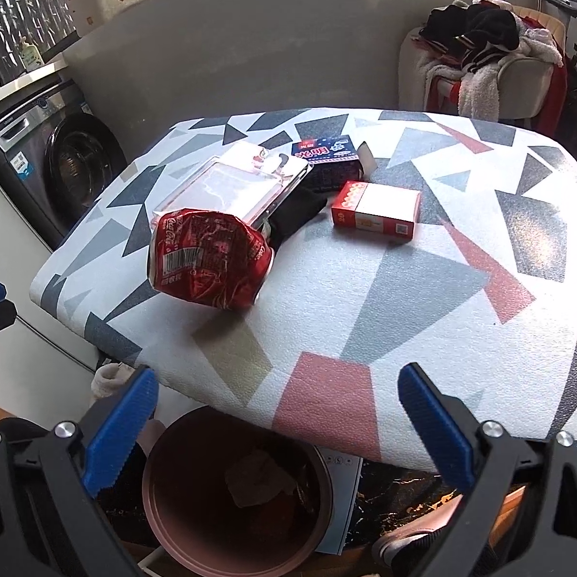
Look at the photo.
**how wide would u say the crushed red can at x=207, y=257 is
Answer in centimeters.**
9.4 centimeters.

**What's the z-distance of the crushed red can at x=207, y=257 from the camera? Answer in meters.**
0.231 meters.

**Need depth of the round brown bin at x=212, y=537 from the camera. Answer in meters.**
0.334 meters.

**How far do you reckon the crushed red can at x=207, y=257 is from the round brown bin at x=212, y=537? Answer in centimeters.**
43.2 centimeters.

